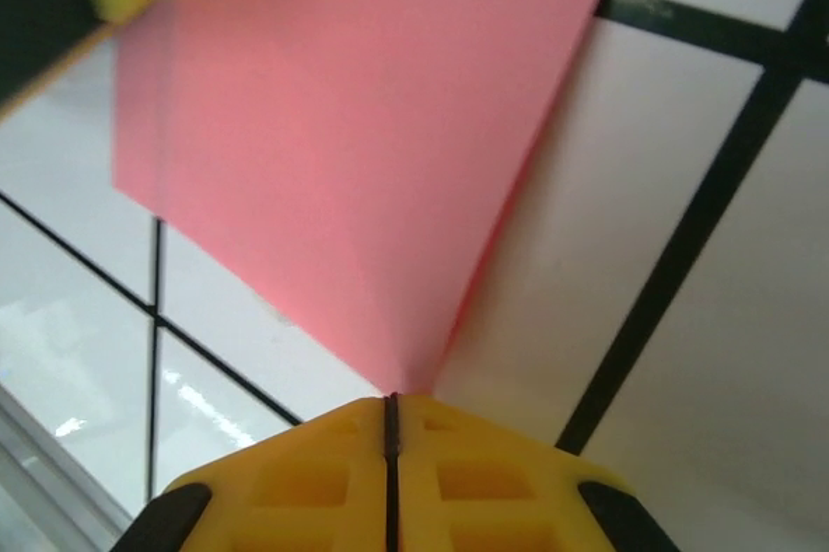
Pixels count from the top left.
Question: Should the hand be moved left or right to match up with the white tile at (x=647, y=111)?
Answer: right

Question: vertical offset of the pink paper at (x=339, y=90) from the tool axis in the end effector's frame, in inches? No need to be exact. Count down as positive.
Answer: -2

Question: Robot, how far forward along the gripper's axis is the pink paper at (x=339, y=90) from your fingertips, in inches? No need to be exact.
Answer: 1

